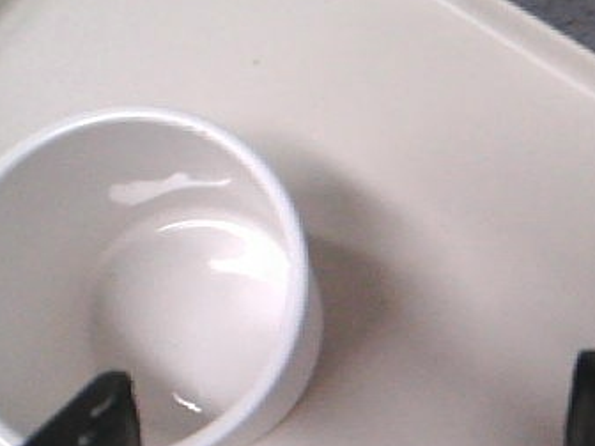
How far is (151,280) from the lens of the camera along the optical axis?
0.310 meters

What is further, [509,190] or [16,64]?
[16,64]

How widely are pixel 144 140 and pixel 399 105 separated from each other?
10.3 cm

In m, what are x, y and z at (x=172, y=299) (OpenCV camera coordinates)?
(-0.043, 0.027, 0.307)

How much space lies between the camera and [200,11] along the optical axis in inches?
13.26

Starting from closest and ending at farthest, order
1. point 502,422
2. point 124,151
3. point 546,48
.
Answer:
point 124,151 < point 502,422 < point 546,48

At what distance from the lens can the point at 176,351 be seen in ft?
0.989

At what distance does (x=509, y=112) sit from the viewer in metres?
0.310

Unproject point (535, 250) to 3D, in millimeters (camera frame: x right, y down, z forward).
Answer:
(82, 9, 297)

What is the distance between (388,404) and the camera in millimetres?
291

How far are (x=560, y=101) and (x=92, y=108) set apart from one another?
0.567 feet

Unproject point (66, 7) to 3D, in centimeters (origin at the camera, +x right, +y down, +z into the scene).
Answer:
(-9.0, -8.4, 34.4)

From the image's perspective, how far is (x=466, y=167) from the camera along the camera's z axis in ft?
1.009

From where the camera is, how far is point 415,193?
0.308 m

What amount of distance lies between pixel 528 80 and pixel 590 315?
87mm

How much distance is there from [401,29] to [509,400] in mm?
140

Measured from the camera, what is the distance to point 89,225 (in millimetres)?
298

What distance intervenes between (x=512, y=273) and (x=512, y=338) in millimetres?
22

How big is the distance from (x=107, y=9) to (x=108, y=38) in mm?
12

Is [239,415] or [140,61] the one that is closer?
[239,415]

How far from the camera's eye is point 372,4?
328 mm

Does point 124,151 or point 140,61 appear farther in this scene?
point 140,61

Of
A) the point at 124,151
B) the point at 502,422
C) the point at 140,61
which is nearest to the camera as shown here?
the point at 124,151
